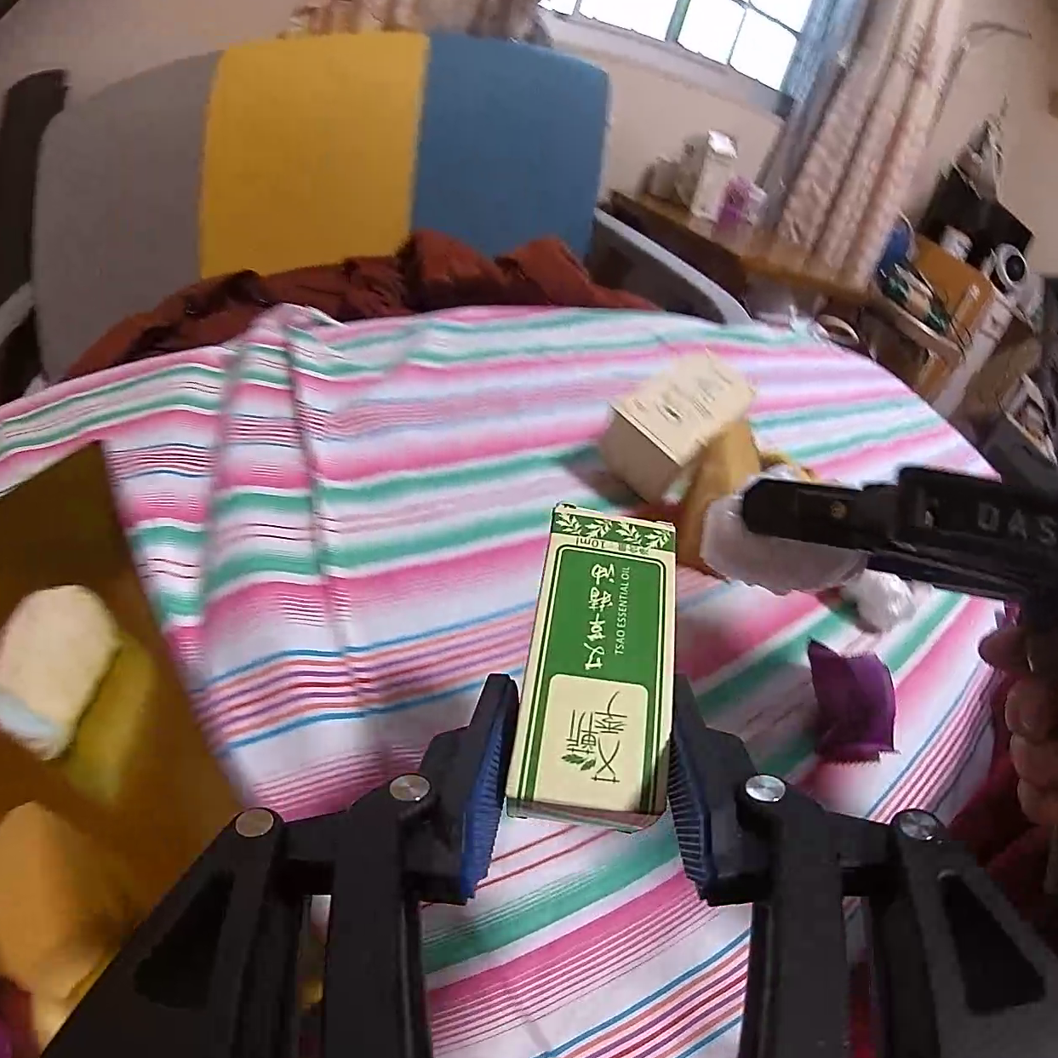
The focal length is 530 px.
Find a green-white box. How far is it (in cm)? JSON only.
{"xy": [589, 755], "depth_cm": 9.7}
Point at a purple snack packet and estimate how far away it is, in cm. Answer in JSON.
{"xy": [854, 689], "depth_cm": 22.7}
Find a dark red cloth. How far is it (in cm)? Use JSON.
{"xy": [433, 274], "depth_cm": 60.8}
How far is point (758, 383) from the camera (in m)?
0.50
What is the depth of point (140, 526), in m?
0.22
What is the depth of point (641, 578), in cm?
12.0
